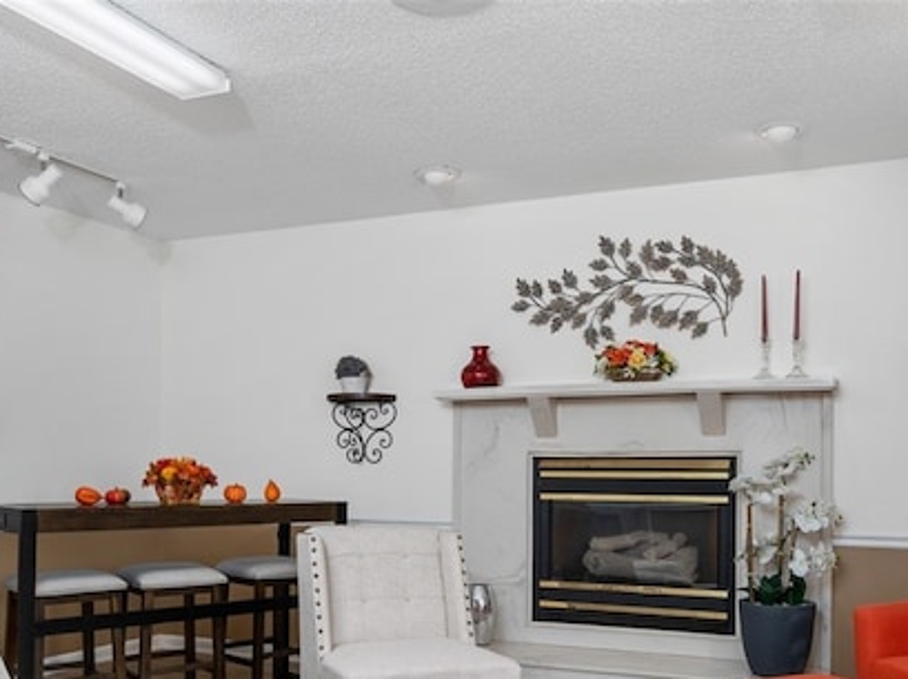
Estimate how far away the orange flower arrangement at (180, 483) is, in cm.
435.7
